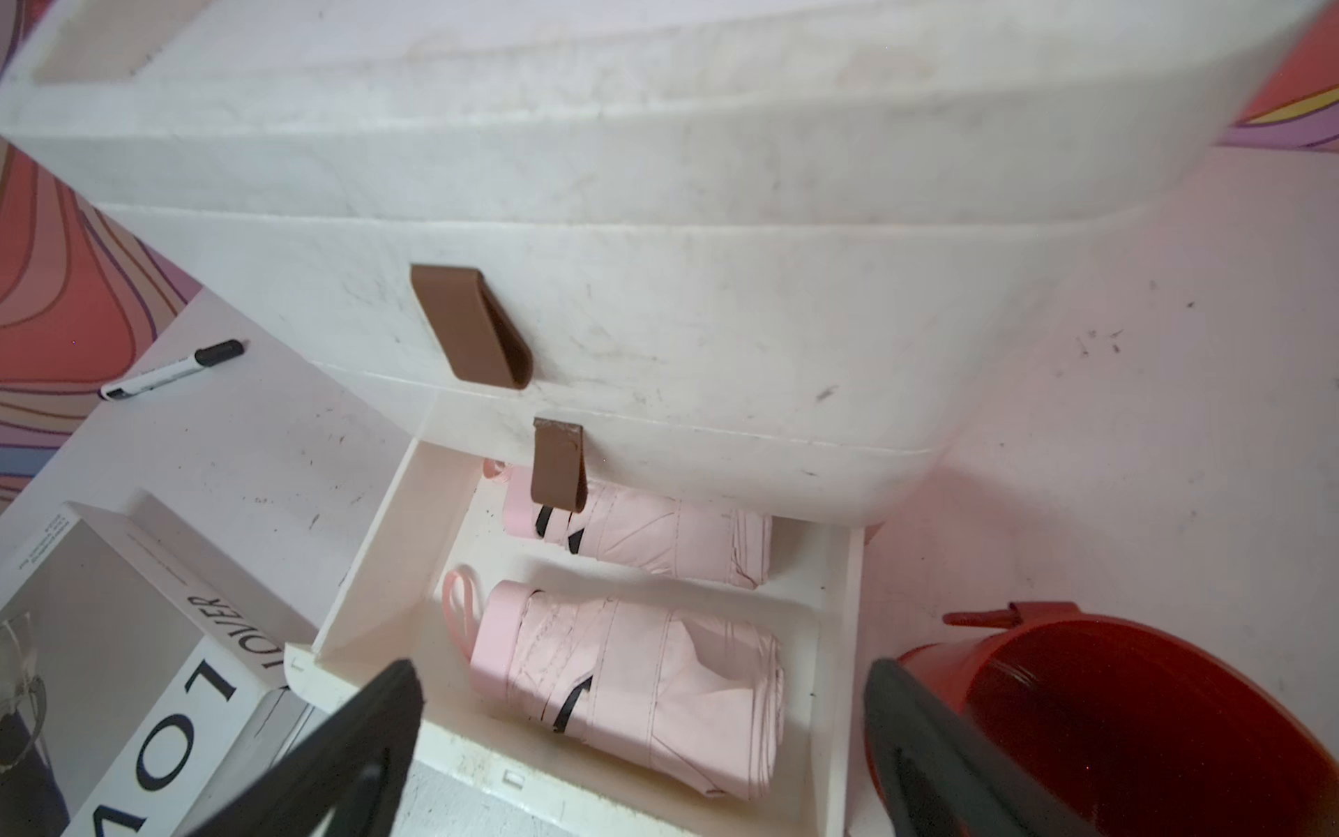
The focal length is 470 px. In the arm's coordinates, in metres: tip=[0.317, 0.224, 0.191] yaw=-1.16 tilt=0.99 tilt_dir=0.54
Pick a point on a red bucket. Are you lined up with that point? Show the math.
Red bucket: pixel (1130, 710)
Spot straight below the gripper: (705, 696)
Offset right in the image ≈ 0.156 m
Offset up in the image ≈ -0.003 m
Image right, in the arm's axes = (cos(yaw), sin(yaw)) = (cos(-1.16), sin(-1.16)) = (0.399, -0.917)
Image up, in the arm's axes = (-sin(yaw), cos(yaw)) = (0.917, 0.399)
Move = offset right × image right + offset up × image up = 0.156 × (0.399, -0.917) + (-0.003) × (0.917, 0.399) = (0.059, -0.144) m
New position = tip + move = (0.317, 0.224) + (0.059, -0.144) = (0.376, 0.080) m
Distance to move = √(0.059² + (-0.144)²) = 0.156 m
Lined up (within 0.02 m)? 0.156 ≥ 0.02, so no
